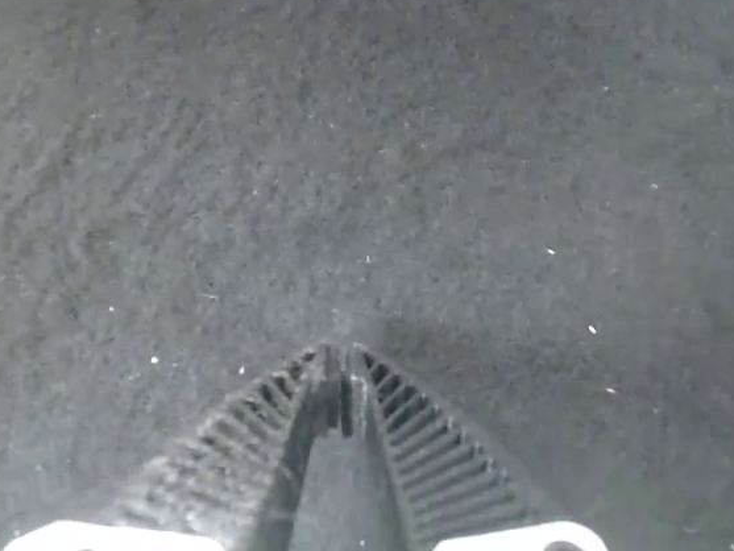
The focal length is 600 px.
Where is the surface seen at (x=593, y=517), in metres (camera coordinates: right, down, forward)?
(0.051, 0.054, 0.134)

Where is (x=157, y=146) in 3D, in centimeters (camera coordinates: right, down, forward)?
(-5.2, -3.2, 14.9)

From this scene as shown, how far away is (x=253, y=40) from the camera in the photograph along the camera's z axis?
14.8 centimetres

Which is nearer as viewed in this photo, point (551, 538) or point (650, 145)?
point (551, 538)

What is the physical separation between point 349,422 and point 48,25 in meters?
0.126

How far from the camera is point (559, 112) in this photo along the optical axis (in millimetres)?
139

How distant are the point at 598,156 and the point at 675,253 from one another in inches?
1.11

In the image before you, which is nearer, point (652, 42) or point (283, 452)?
point (283, 452)

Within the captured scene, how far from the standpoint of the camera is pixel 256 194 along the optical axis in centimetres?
14.6

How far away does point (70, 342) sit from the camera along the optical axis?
149 millimetres

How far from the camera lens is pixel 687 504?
13.2 cm

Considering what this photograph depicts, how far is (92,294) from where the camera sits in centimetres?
14.9

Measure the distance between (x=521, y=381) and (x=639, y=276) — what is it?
0.036m

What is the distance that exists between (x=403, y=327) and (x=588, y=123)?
6.4 centimetres

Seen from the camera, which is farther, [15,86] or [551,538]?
[15,86]

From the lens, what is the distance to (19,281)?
15.2cm

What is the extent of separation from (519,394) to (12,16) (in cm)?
15.9

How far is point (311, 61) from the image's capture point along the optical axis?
14.7 cm

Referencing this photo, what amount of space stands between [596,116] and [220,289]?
0.321ft

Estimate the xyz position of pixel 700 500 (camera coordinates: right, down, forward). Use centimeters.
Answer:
(7.3, 4.9, 13.2)

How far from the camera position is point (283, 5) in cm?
14.8
